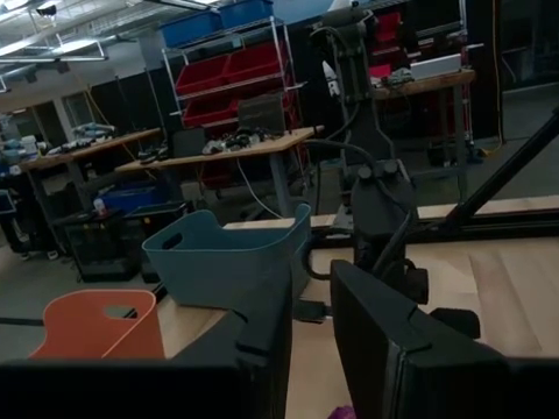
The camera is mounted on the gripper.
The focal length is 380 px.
Operator: How far off is the surface at <239, 284> from the surface at <115, 220>?
Robot: Around 2.47 m
Operator: From the camera, how far is the surface at <97, 221>?
Robot: Around 2.78 m
Operator: nearer the camera? the surface at <115, 220> or the surface at <124, 94>
Robot: The surface at <115, 220>
Operator: between the surface at <475, 306> and the surface at <285, 199> which is further from camera
Robot: The surface at <285, 199>
Operator: Of the two, the surface at <239, 284> and the surface at <457, 133>, which one is farther back?
Robot: The surface at <457, 133>
